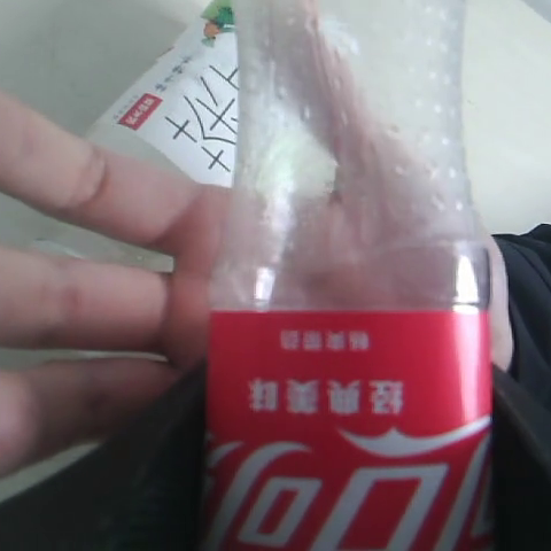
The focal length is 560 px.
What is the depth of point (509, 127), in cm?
44.3
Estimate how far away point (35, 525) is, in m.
0.061
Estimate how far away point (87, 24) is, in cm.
24.9
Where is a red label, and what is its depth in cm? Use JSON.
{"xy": [348, 419], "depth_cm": 8.1}
